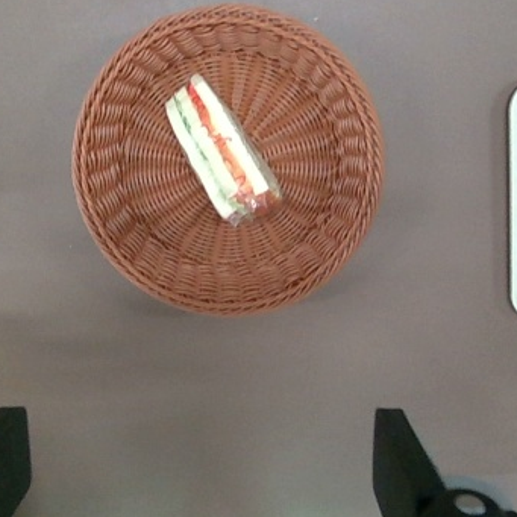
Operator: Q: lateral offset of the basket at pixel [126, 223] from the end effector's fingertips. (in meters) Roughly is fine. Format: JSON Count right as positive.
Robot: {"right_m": -0.11}
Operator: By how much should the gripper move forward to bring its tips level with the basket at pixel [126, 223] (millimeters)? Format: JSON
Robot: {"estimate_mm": 434}
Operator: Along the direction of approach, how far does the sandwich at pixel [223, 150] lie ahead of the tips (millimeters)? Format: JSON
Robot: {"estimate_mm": 359}
